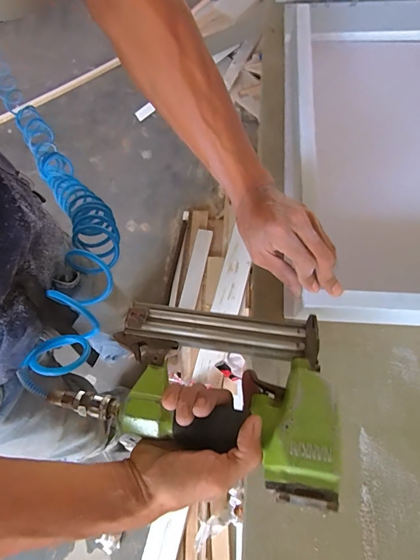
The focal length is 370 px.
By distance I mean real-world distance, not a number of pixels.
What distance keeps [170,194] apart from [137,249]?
26.2 cm

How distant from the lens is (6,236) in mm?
367

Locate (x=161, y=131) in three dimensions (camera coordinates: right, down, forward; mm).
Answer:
(-210, -634, 1564)

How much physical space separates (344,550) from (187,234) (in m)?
1.110

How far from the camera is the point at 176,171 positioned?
4.813ft

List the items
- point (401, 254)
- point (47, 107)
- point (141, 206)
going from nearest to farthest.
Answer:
1. point (401, 254)
2. point (141, 206)
3. point (47, 107)

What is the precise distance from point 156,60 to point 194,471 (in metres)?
0.358

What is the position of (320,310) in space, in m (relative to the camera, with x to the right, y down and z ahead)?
(0.119, 0.033, 0.393)

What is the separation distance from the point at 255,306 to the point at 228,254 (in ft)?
2.648

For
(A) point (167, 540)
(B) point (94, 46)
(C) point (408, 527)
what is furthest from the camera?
(B) point (94, 46)

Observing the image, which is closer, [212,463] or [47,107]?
[212,463]

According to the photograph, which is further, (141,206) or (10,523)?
(141,206)

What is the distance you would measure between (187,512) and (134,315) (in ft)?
2.868

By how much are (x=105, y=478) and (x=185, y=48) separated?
0.386 metres

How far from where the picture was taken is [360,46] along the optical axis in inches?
22.70

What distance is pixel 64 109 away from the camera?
1.556 meters

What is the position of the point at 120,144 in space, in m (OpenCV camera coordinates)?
(-0.368, -0.555, 1.494)

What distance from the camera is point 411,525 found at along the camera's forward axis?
0.375 m

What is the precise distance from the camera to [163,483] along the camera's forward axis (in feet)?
0.963

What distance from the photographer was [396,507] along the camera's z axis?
1.250 feet

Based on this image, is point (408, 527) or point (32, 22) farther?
point (32, 22)

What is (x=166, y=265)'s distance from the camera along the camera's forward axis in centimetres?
136.3

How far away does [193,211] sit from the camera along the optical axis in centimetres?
135.4
